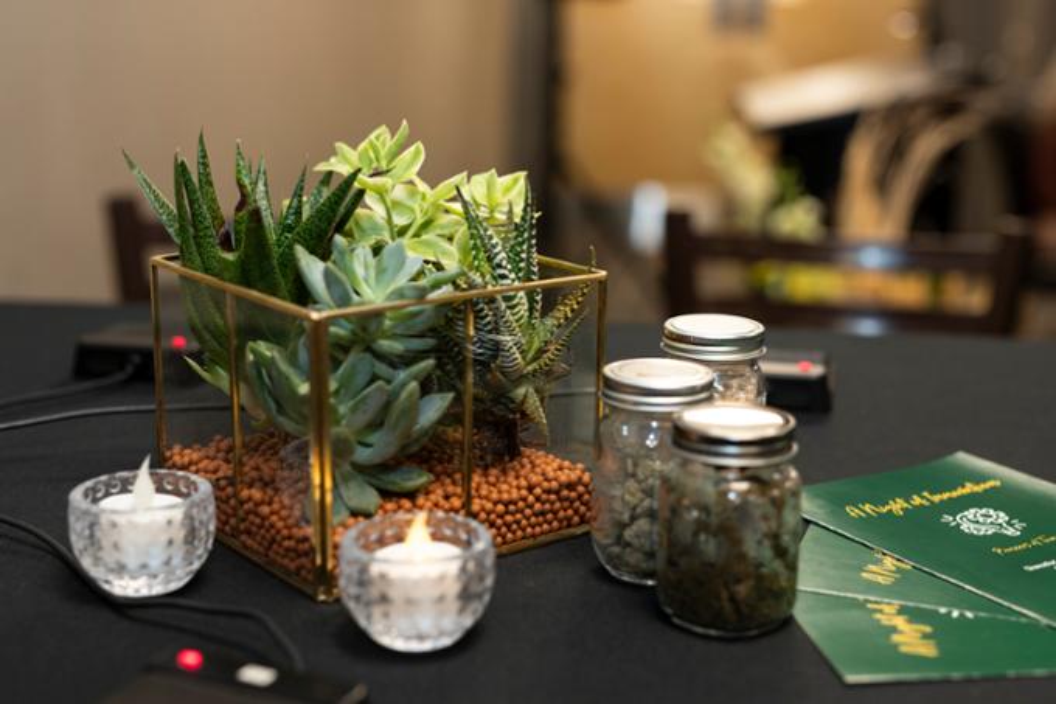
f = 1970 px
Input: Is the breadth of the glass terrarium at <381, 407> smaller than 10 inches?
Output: Yes
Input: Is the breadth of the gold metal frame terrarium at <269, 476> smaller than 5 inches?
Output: No
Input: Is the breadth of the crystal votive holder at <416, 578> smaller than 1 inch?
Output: No
